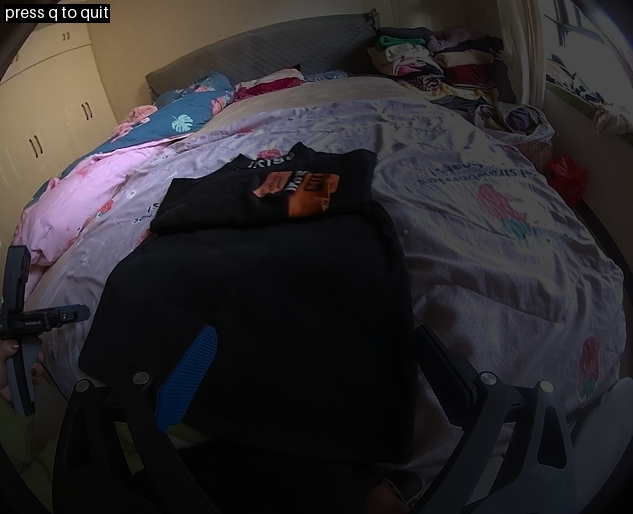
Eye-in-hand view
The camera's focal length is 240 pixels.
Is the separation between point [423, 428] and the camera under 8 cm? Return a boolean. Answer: False
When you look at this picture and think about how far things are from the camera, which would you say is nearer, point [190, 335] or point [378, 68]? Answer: I'd say point [190, 335].
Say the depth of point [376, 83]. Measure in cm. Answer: Maybe 107.6 cm.
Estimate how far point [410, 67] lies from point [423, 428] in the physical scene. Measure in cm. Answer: Best guess: 177.7 cm.
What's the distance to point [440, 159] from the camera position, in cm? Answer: 36.4 cm, roughly.
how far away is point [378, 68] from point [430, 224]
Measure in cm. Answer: Somewhere around 184.6 cm.
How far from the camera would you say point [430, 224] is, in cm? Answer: 25.7 cm, roughly.
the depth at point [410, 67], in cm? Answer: 112.0 cm or so.
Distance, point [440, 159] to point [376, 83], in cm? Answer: About 109.0 cm.
